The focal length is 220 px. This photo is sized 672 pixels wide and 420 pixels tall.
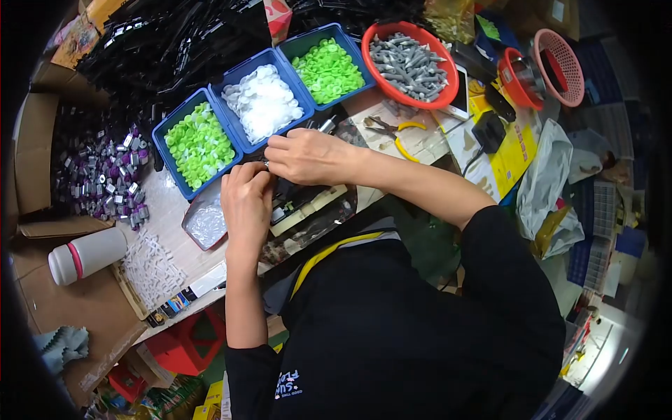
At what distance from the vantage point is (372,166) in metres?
0.266

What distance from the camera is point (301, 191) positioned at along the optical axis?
0.321 m

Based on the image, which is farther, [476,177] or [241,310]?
[476,177]

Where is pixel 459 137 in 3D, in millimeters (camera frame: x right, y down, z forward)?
(262, -141, 380)

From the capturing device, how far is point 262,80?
0.938ft

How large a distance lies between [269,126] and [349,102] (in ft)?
0.481

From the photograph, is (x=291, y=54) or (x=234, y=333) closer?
(x=234, y=333)

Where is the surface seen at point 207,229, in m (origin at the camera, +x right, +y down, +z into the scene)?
(-0.221, 0.042, 0.325)

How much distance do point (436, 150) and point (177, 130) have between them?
1.553 ft

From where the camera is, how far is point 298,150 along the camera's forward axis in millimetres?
248

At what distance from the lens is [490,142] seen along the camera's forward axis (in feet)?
1.196

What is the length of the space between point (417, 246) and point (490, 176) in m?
0.642

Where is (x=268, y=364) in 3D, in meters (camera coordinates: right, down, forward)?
(-0.094, 0.226, 0.233)

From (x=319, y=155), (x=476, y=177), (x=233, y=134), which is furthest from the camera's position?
(x=476, y=177)

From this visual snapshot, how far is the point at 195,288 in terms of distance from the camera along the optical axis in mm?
323

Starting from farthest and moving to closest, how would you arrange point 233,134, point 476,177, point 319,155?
point 476,177 → point 233,134 → point 319,155

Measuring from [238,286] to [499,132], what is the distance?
57.2 cm

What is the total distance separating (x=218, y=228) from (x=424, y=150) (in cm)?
40.4

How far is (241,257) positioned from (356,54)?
14.05 inches

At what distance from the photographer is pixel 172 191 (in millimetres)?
306

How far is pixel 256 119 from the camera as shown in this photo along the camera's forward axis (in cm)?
30.6

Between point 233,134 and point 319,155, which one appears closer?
point 319,155

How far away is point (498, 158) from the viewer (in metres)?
0.408
